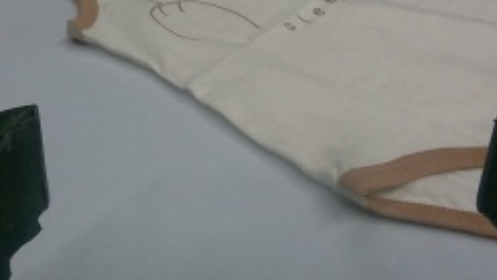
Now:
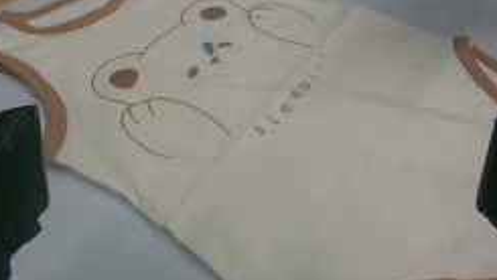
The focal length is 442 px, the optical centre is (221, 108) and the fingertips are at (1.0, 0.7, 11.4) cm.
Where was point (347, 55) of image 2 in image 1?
out of view
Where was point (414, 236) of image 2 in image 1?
[453, 111]
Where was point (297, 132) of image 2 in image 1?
[329, 29]
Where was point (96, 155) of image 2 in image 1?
[123, 35]
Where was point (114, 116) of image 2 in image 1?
[144, 10]
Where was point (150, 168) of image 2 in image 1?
[176, 46]
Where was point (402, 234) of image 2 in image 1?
[439, 109]
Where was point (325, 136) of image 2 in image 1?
[358, 33]
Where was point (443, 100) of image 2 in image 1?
[489, 12]
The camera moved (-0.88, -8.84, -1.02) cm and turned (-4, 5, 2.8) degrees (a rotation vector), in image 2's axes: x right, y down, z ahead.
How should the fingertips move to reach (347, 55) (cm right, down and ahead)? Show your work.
Same point in image 1: out of view, so can't triangulate
Depth ≈ 35.0 cm
Right of the camera = (x - centre x) · depth / focal length = (347 - 221) · 35.0 / 442 = 10.0 cm
Down from the camera = (y - centre y) · depth / focal length = (55 - 108) · 35.0 / 442 = -4.2 cm
Offset = (right, down, depth) - fingertips = (10.0, -4.2, 35.0) - (1.0, 0.7, 11.4) = (9.0, -4.9, 23.6) cm
Between the fingers? no
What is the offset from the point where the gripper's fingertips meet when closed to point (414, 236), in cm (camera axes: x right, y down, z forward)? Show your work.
Same point in image 1: (453, 111)
Lens distortion: small
Without the rotation = (453, 111) rotated by (4, -5, -2.8) degrees = (406, 71)
Shift in y = 71 - 236 = -165 px
Pixels from centre = 71 - 108 = -37 px
Depth = (focal length · move down - pixels from centre · move ahead) / shift = (442 · (-8.84) - (-37) · (-1.02)) / (-165) = (-3907.28 - 37.74) / (-165) = -3945.02 / (-165) = 23.9 cm
Right of the camera = (x - centre x) · depth / focal length = (414 - 221) · 23.9 / 442 = 10.4 cm
Down from the camera = (y - centre y) · depth / focal length = (236 - 108) · 23.9 / 442 = 6.9 cm
Offset = (right, down, depth) - fingertips = (10.4, 6.9, 23.9) - (1.0, 0.7, 11.4) = (9.4, 6.2, 12.5) cm
Between the fingers? no
